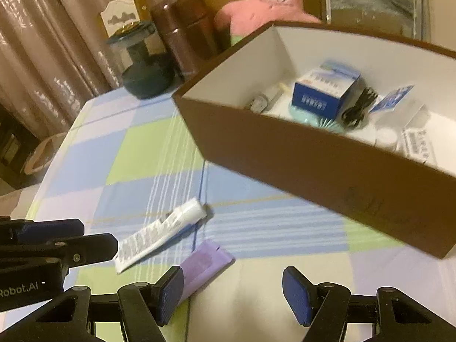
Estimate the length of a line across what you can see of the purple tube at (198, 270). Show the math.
Actual size ≈ 3.4 cm
Endpoints: (187, 257), (207, 281)
Apparent size = √((207 − 187)² + (281 − 257)²) = 31 px
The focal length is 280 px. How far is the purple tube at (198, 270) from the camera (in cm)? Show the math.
Distance from the camera = focal length × actual size / apparent size = 280 × 3.4 / 31 = 30.7 cm
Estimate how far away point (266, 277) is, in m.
0.274
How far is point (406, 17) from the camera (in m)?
0.356
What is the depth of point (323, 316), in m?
0.073
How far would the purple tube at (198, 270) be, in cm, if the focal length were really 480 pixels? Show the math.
Distance from the camera = focal length × actual size / apparent size = 480 × 3.4 / 31 = 52.6 cm
